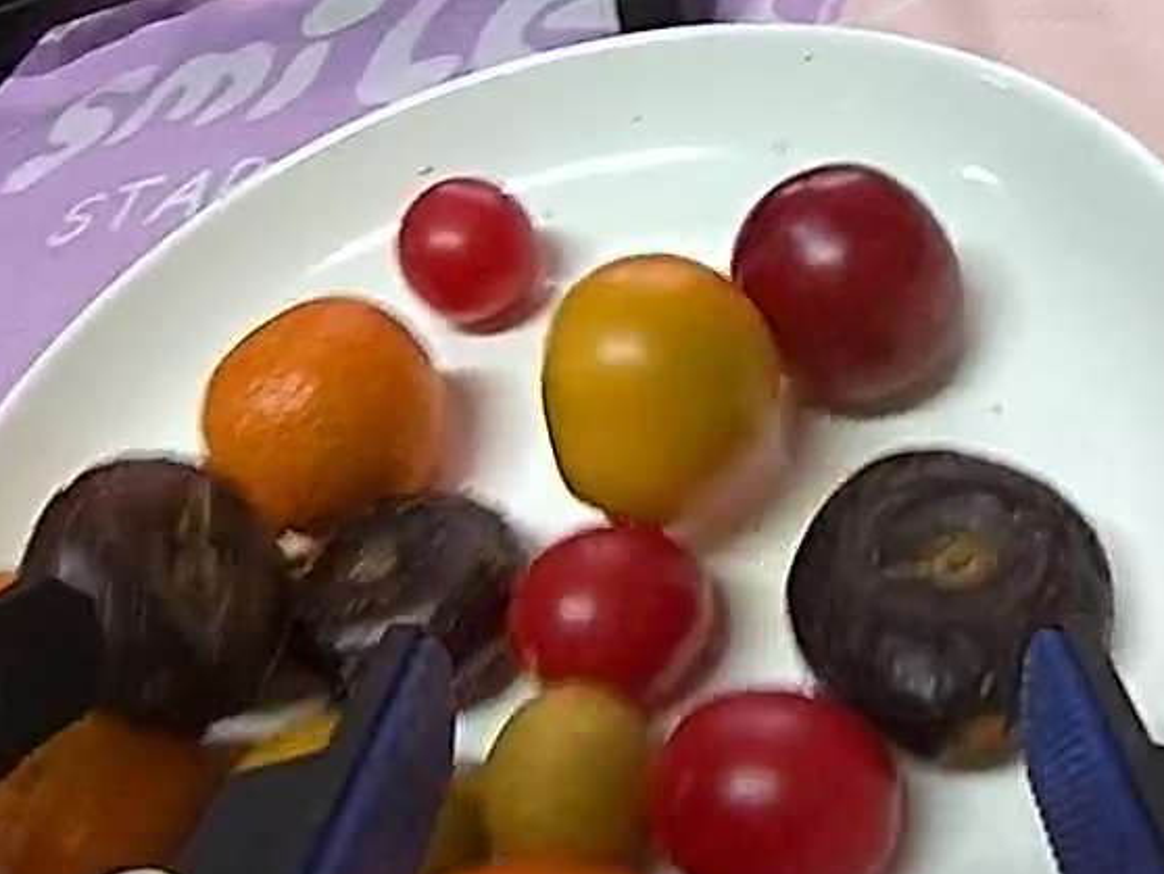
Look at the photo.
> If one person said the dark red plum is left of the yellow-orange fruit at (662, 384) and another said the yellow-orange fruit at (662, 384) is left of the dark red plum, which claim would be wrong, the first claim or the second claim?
The first claim
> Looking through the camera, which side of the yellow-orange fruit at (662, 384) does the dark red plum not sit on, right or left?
Left
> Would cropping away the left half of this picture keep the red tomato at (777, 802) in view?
Yes
